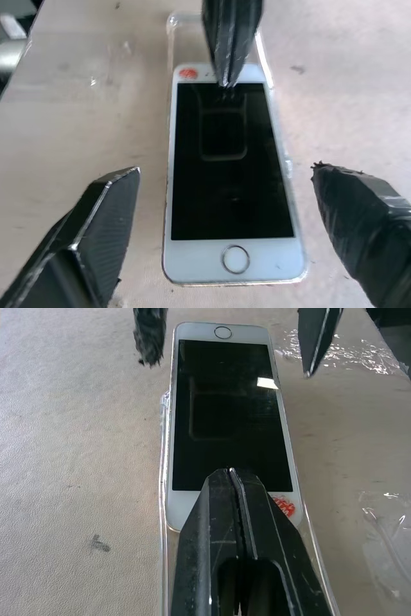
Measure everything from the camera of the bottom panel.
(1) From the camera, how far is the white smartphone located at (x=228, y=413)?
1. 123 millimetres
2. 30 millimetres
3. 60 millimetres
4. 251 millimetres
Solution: 1
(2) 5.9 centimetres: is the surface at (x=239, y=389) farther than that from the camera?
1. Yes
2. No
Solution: 1
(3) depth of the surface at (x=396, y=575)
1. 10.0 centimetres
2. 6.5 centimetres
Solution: 1
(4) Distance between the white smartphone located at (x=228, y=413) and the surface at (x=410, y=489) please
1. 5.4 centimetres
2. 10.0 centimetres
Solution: 2
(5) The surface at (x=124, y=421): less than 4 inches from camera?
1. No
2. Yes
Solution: 1
